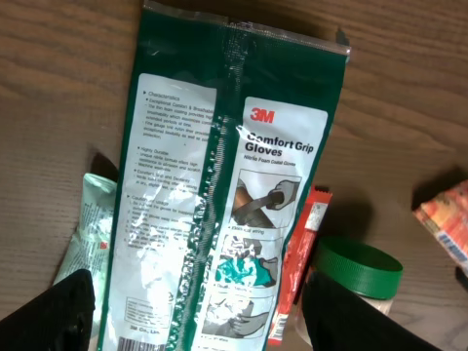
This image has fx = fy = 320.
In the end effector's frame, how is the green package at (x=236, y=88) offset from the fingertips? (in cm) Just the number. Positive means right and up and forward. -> (2.6, 3.3, 13.7)
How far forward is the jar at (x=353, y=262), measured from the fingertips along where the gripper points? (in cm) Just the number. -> 11.5
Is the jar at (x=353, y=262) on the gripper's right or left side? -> right
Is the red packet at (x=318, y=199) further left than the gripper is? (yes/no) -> No.
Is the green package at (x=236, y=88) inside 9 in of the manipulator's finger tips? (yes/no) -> Yes.
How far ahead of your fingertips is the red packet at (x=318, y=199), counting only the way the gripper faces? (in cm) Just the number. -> 16.6
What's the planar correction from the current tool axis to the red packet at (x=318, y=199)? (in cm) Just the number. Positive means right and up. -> (10.6, -6.6)
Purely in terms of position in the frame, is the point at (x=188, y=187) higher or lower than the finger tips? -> Higher.
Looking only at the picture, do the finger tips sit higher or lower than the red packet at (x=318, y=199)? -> Lower.
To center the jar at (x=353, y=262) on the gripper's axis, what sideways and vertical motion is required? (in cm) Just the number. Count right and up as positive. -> (12.0, -9.2)
